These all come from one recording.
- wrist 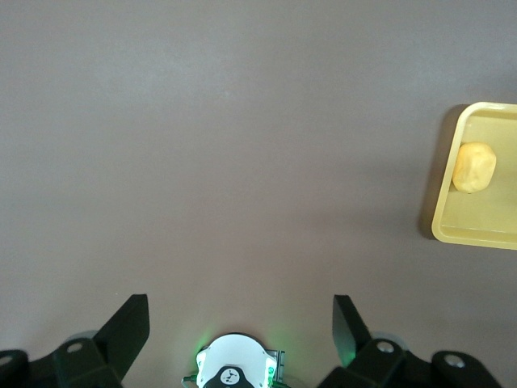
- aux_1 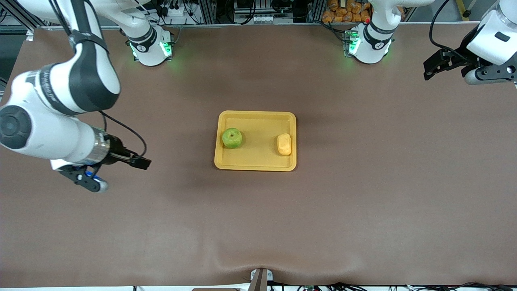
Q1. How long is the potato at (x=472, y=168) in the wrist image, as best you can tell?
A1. Around 89 millimeters

